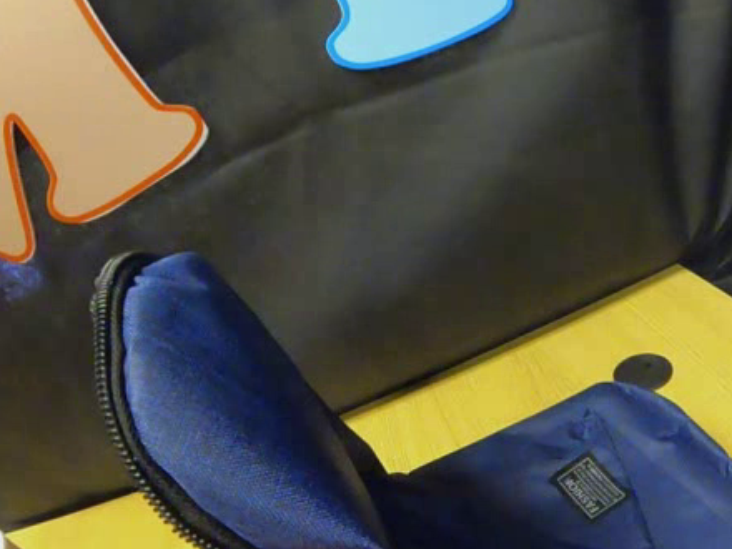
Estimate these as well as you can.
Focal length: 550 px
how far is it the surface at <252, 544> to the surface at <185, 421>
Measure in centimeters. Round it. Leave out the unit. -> 3
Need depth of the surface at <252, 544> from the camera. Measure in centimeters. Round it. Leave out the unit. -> 10
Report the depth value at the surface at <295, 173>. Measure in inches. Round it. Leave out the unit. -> 16
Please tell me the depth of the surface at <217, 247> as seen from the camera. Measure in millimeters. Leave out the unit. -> 418
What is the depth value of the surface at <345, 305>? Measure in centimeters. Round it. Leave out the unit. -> 46
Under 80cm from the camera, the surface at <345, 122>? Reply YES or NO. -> YES
